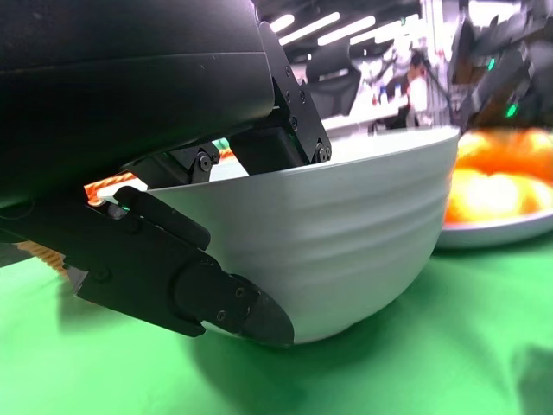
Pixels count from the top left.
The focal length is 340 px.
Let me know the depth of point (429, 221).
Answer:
It's roughly 14.6 centimeters from the lens.
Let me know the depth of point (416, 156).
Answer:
It's roughly 10.2 centimeters from the lens.
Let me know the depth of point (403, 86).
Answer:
It's roughly 275.1 centimeters from the lens.
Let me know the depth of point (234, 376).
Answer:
It's roughly 17.5 centimeters from the lens.
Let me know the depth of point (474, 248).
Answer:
It's roughly 24.8 centimeters from the lens.
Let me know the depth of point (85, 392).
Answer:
It's roughly 18.6 centimeters from the lens.
